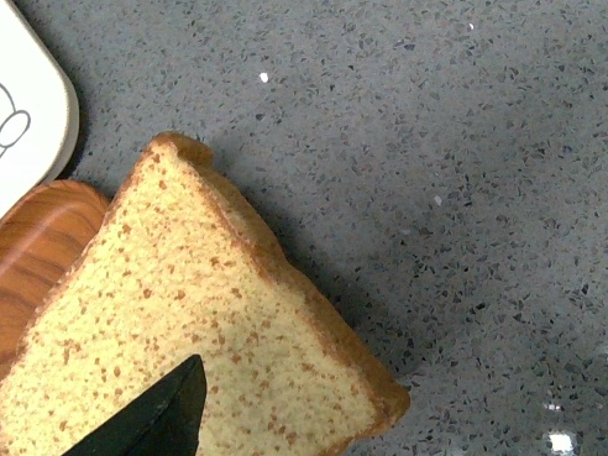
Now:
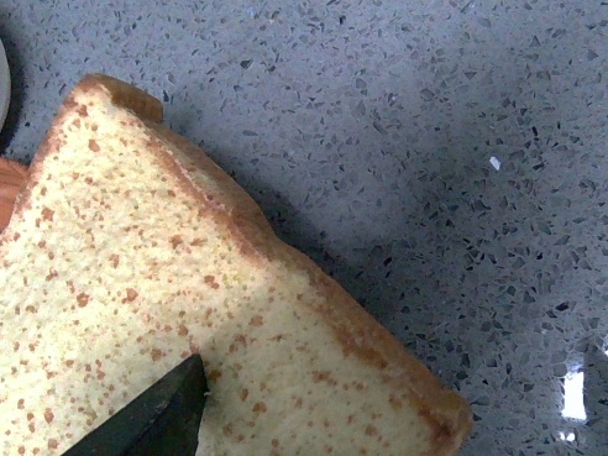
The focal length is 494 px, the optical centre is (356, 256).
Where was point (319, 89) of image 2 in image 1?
[313, 139]
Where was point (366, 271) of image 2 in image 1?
[342, 275]
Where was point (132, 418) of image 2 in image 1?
on the gripper
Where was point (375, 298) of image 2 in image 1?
[347, 295]
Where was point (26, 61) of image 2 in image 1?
[91, 104]
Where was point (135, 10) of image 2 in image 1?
[176, 70]
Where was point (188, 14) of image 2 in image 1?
[217, 75]
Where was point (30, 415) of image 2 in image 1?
[103, 370]
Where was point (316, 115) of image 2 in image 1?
[311, 158]
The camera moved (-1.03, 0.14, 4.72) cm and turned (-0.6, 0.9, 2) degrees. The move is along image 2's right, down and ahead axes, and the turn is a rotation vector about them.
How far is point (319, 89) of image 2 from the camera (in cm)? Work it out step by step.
Same point in image 1: (313, 139)
Lens distortion: small
Without the rotation = (313, 139) rotated by (0.6, -0.9, -2) degrees = (301, 135)
Disparity in y = 135 - 89 = 46 px
Pixels from centre = 135 - 256 = -121 px
Depth = (focal length * move down - pixels from centre * move ahead) / disparity = (494 * 0.14 - (-121) * 4.72) / 46 = (69.16 - (-571.12)) / 46 = 640.28 / 46 = 13.9 cm
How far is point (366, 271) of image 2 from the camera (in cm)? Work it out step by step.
Same point in image 1: (342, 275)
Lens distortion: small
Without the rotation = (342, 275) rotated by (0.6, -0.9, -2) degrees = (335, 270)
Disparity in x = 335 - 366 = -31 px
Pixels from centre = 335 - 356 = -21 px
Depth = (focal length * move right - pixels from centre * move ahead) / disparity = (494 * (-1.03) - (-21) * 4.72) / (-31) = (-508.82 - (-99.12)) / (-31) = -409.7 / (-31) = 13.2 cm
